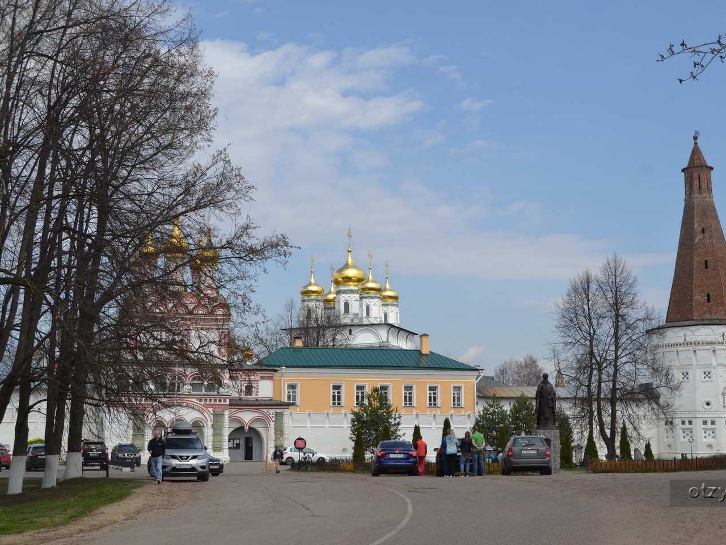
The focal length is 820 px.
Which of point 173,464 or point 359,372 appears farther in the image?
point 359,372

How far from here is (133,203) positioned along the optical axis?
1933 centimetres

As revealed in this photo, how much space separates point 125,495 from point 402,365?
43.4 metres

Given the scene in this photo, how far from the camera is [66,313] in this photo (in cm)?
1700

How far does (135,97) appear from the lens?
1950cm

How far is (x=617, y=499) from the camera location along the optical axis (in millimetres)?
15330

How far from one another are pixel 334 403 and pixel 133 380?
4063 centimetres

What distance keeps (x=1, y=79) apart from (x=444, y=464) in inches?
677

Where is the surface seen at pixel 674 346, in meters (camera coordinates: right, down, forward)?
(26.93, 6.36, 70.36)

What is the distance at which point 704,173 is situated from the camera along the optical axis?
70.1 m

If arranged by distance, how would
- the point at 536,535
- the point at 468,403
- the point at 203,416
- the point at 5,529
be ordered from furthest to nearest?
1. the point at 468,403
2. the point at 203,416
3. the point at 5,529
4. the point at 536,535

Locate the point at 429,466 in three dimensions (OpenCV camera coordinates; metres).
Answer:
(2.50, 7.26, 30.59)

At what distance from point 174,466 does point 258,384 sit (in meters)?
31.6

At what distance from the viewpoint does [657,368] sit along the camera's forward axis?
140 ft

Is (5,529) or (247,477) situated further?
(247,477)

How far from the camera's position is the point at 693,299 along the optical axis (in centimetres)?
6916

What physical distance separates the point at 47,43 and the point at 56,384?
27.0ft

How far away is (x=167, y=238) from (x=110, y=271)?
1726mm

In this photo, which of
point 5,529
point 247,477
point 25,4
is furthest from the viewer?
point 247,477

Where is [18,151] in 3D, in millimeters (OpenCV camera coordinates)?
(-7561, -2645, 18050)

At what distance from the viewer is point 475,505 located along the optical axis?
1489 centimetres

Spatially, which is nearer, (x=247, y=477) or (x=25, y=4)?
(x=25, y=4)

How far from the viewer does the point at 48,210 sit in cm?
1947
